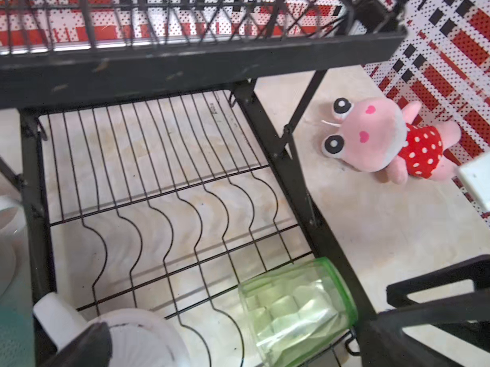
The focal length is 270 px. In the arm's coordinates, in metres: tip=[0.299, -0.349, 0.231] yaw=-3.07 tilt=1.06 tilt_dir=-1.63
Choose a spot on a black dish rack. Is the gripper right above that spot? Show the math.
Black dish rack: pixel (182, 131)
Going straight down, the gripper lands at: (186, 360)
Gap right in the picture ≈ -0.031 m
Gap up in the picture ≈ 0.265 m
Picture right, in the arm's axes = (cos(yaw), sin(yaw)) = (cos(-3.07), sin(-3.07)) = (-0.997, -0.072)
Picture up, in the arm's axes = (-sin(yaw), cos(yaw)) = (0.072, -0.997)
Move = gap right × picture right + gap up × picture up = -0.031 × (-0.997, -0.072) + 0.265 × (0.072, -0.997) = (0.050, -0.262) m
New position = tip + move = (0.299, -0.349) + (0.050, -0.262) = (0.349, -0.611) m
Length of the move = √(0.050² + (-0.262)²) = 0.267 m
Lined up (within 0.02 m)? 0.267 ≥ 0.02, so no
